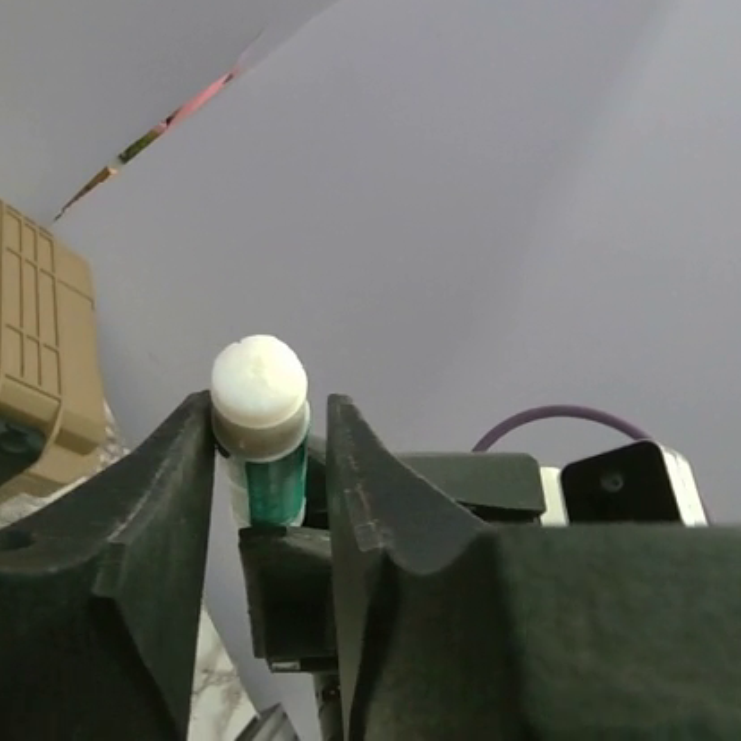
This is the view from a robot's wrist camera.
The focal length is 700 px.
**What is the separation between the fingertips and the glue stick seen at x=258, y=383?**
2 centimetres

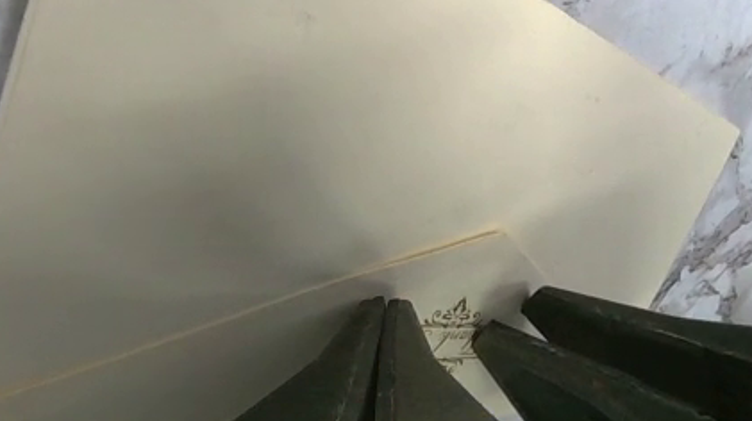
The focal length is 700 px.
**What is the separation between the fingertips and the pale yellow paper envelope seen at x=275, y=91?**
6 centimetres

